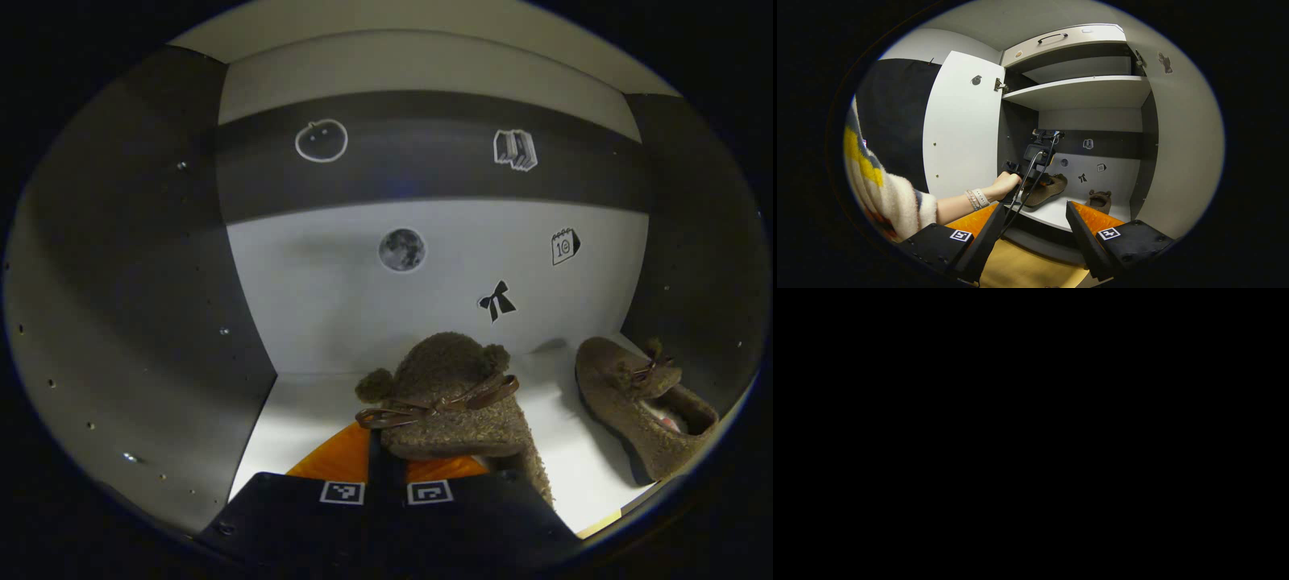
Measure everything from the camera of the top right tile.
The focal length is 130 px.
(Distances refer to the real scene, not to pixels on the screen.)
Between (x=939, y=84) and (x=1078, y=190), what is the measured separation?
709mm

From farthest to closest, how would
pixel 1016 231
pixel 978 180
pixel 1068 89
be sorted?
pixel 1016 231
pixel 978 180
pixel 1068 89

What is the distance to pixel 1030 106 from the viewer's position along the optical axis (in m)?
0.549

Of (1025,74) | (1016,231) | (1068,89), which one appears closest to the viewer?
(1068,89)

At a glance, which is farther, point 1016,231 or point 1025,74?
point 1025,74

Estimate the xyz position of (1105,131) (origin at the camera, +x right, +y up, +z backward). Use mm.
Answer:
(305, 77, -482)

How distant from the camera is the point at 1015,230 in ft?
1.447

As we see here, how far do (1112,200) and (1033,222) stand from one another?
0.383 m

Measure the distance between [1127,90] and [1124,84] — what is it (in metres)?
0.039

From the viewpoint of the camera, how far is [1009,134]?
50.3 centimetres

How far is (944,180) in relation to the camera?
294mm

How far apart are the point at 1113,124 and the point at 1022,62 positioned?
465 mm

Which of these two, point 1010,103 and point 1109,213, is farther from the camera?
point 1010,103

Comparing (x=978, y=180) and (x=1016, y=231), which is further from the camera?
(x=1016, y=231)

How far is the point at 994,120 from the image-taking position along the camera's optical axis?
1.393 feet

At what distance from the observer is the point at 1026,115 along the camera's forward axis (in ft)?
1.895

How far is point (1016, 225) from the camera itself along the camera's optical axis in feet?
1.598

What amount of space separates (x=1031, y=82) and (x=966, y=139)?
450mm

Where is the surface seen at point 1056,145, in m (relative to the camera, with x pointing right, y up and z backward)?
(0.111, 0.008, -0.615)

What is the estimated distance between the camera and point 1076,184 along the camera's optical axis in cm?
55.2

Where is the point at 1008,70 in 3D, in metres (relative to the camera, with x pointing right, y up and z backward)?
(-0.109, 0.368, -0.441)

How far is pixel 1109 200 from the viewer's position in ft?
1.099

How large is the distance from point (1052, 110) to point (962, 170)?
51.4cm
